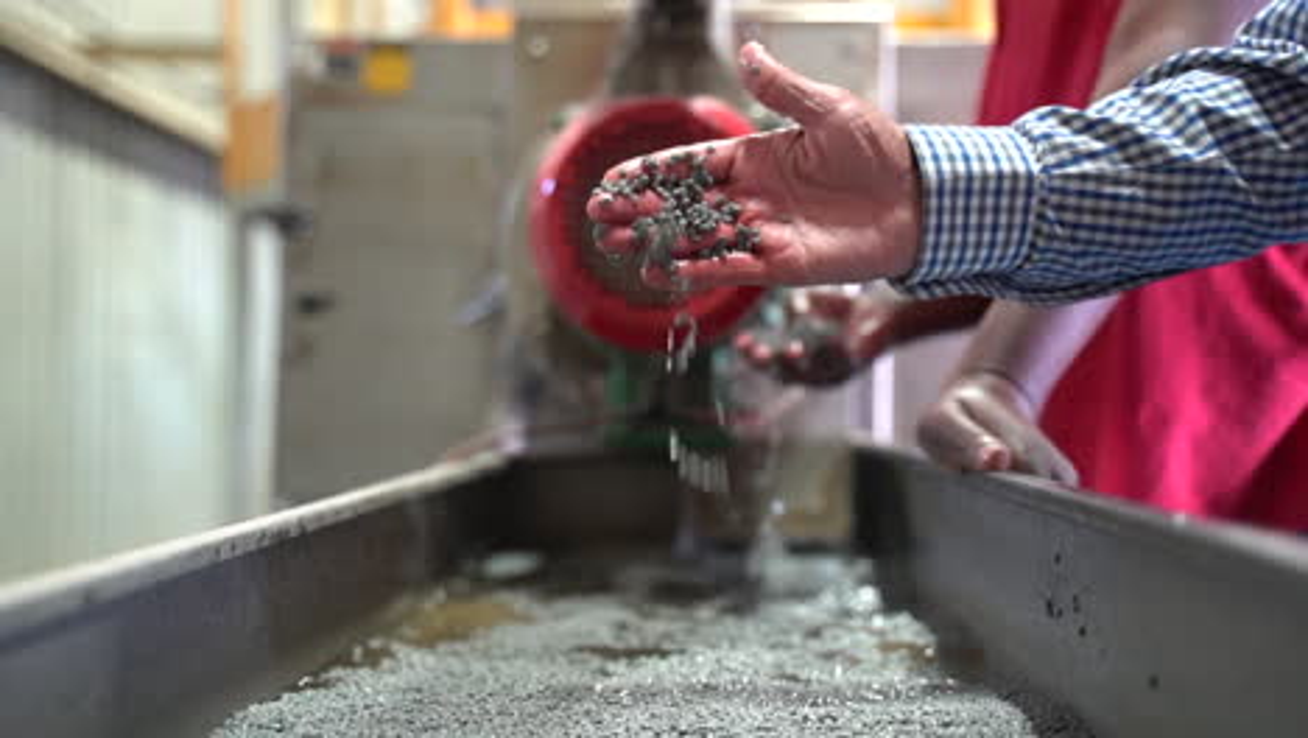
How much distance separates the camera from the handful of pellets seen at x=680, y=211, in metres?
0.970 m

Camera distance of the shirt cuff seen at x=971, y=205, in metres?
0.929 m

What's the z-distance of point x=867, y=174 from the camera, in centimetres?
92.8 cm

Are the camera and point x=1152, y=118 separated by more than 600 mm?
Yes

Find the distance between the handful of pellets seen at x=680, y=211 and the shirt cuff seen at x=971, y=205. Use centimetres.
16.3 cm

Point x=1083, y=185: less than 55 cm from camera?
No

